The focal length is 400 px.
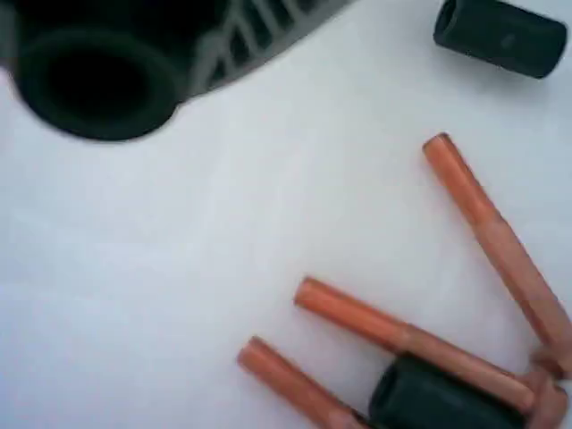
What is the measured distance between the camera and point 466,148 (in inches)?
9.30

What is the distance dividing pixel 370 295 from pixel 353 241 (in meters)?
0.035

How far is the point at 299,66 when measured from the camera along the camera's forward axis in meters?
0.232

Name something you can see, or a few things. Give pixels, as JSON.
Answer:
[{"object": "bolts", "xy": [402, 332]}, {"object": "lone black sleeve", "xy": [501, 35]}]

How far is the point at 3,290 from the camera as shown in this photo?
25.9 centimetres

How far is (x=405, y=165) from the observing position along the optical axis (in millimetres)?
240

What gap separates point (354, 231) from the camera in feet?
0.814

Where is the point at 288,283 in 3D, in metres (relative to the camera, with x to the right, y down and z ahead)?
(-0.005, 0.043, 0.254)

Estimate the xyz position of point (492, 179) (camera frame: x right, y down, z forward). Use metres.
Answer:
(0.116, -0.021, 0.239)

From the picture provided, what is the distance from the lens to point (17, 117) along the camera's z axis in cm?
23.9

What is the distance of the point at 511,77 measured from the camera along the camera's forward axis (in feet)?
0.754

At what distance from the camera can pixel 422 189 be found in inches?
9.54
